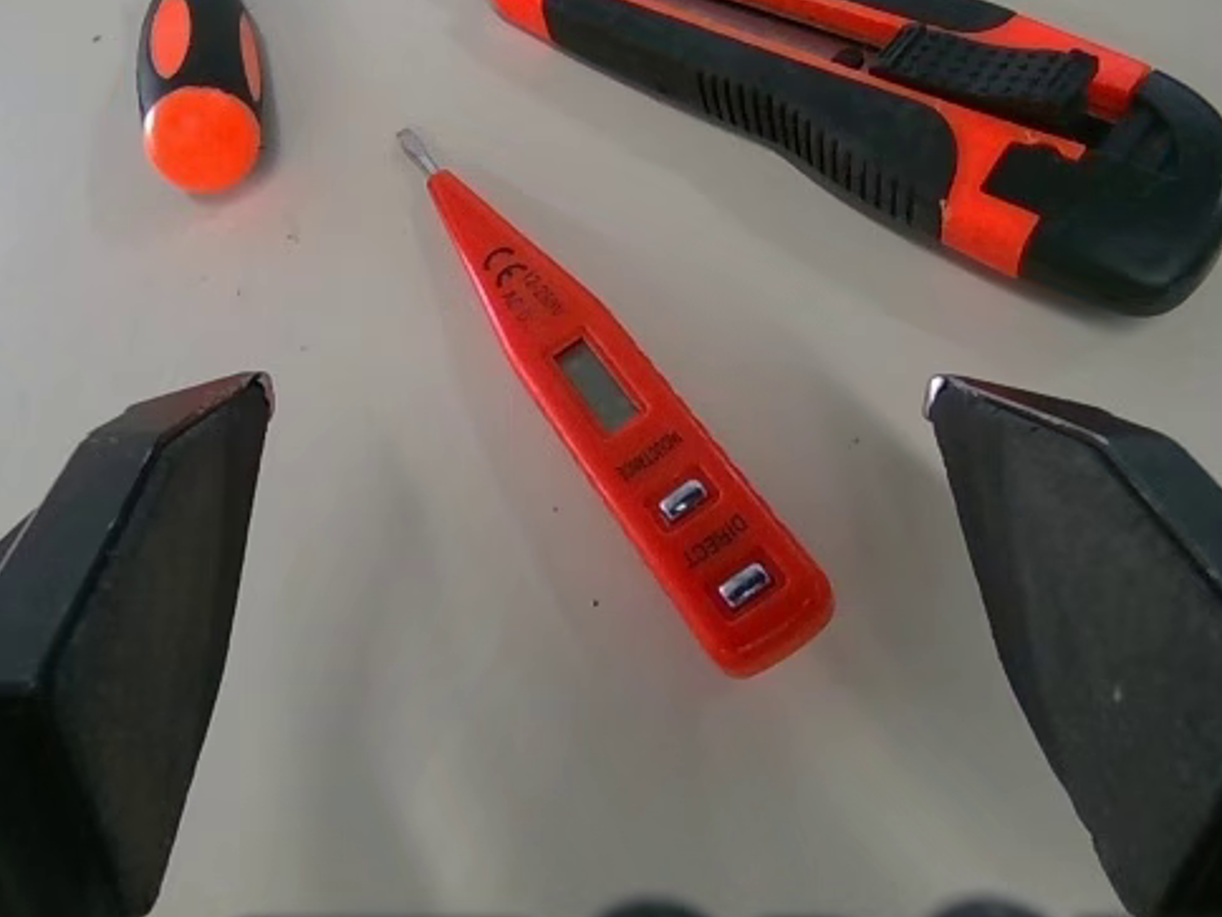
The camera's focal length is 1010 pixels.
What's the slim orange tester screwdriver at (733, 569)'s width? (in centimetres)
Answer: 1.5
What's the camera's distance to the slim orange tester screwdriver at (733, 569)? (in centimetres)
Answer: 12.1
